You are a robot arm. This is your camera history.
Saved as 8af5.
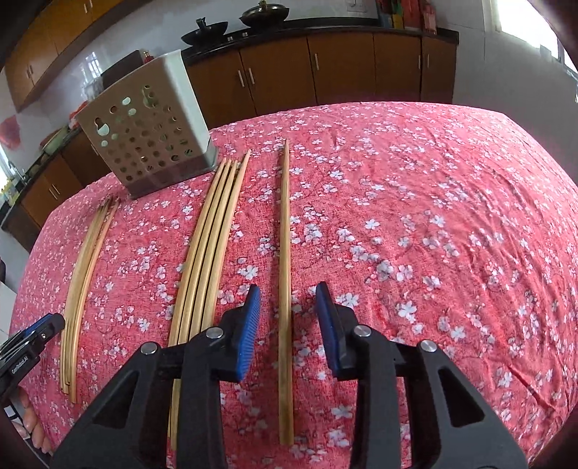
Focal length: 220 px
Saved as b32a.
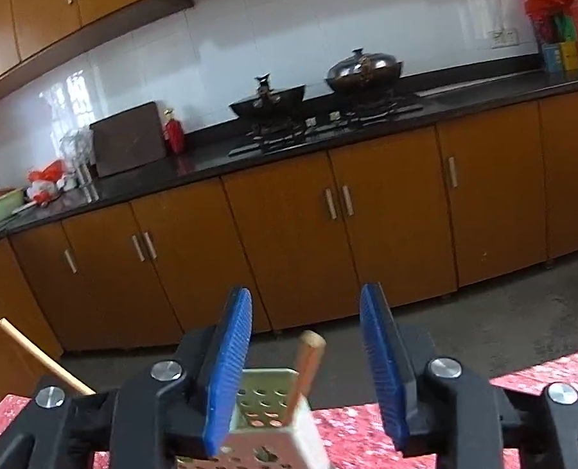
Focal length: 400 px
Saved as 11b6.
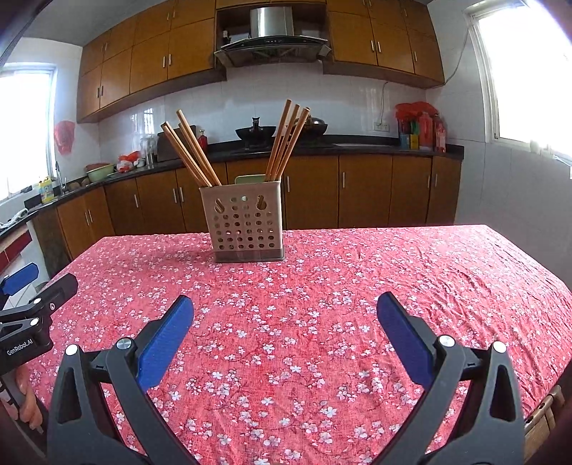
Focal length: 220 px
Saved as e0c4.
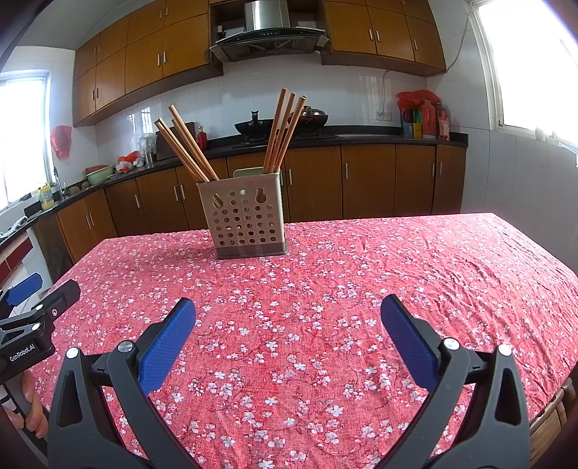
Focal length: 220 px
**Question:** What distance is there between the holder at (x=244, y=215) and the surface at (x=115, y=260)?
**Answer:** ~35.7 centimetres

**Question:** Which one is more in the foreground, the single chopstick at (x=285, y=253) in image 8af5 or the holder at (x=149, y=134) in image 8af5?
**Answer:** the single chopstick

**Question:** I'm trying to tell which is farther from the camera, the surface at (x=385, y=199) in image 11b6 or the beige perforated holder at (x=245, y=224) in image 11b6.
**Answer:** the surface at (x=385, y=199) in image 11b6

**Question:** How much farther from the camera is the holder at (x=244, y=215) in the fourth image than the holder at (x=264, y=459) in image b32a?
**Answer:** 9.3 centimetres

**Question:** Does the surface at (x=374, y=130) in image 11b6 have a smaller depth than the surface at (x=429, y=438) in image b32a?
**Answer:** no

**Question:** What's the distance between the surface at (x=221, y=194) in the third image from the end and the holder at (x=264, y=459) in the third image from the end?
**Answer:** ~118.9 centimetres

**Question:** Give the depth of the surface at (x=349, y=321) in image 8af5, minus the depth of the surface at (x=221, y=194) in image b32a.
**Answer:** -130.9 centimetres

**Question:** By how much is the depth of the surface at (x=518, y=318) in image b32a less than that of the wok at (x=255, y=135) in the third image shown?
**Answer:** 22.2 centimetres

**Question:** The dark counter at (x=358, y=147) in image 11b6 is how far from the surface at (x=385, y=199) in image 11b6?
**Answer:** ~44.1 centimetres

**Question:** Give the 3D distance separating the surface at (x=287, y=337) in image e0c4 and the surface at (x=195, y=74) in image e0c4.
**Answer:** ~201.7 centimetres

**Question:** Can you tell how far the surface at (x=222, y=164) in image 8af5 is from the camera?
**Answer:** ~23.5 centimetres

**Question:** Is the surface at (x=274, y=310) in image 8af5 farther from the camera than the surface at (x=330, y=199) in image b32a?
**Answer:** no

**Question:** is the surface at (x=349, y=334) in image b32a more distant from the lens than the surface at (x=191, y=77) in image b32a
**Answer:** no

